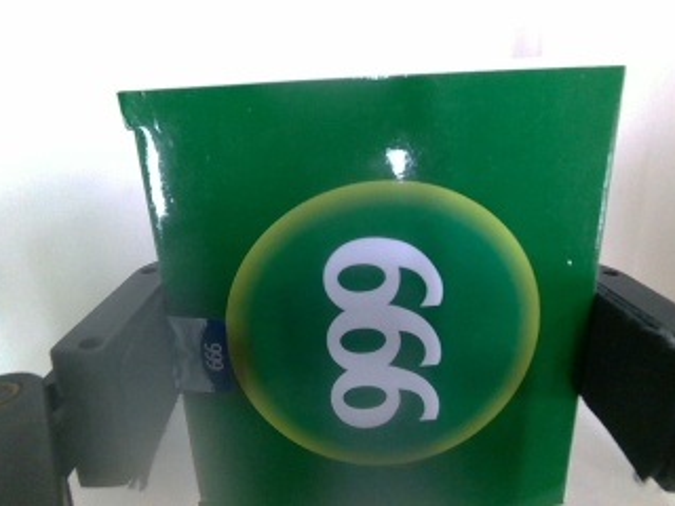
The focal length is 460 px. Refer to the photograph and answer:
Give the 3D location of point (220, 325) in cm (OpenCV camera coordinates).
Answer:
(-2.0, 1.2, 7.8)

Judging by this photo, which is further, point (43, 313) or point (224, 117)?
point (43, 313)

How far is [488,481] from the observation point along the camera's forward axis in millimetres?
86

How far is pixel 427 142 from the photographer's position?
6.8 centimetres

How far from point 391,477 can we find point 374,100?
66 millimetres

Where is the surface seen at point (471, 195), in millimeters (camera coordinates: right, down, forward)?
(21, -9, 71)

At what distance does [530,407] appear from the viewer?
0.08 m

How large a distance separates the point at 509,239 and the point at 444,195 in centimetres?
1.3

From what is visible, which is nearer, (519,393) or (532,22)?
(519,393)

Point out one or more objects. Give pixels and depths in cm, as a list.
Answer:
- glossy green box [380,317]: 7.6 cm

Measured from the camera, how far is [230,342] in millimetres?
79

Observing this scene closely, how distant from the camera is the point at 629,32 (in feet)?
0.55

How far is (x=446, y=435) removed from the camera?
0.269 feet

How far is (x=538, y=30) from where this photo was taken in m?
0.17

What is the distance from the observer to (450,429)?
8.2cm

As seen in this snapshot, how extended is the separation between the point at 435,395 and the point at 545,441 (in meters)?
0.02

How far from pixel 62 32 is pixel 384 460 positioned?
0.653 ft

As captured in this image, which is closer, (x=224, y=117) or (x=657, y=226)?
(x=224, y=117)
